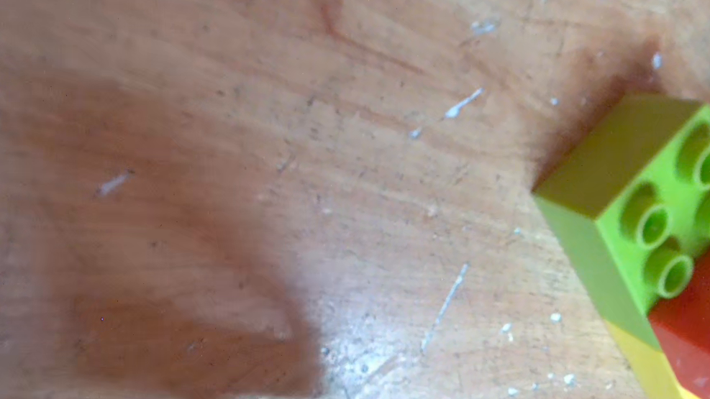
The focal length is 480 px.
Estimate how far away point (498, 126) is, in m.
0.10
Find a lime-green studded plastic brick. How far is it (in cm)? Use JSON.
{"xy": [640, 204], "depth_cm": 9.7}
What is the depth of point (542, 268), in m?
0.12
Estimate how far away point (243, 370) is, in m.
0.10
